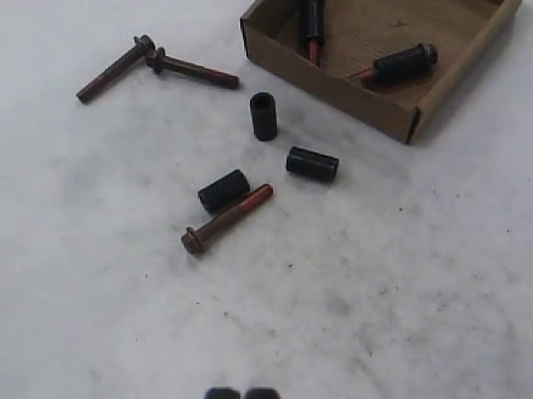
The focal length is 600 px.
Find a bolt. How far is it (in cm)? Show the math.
Pixel: (228, 219)
Edge pixels: (184, 247), (271, 196)
Span in the image = √((271 - 184)² + (247 - 196)²) = 101 px
True span ≈ 7.3 cm
Depth = focal length · true span / span in the image = 600 · 7.3 / 101 = 43.4 cm
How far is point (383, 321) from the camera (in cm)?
37.7
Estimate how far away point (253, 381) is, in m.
0.37
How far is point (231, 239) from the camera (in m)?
0.41
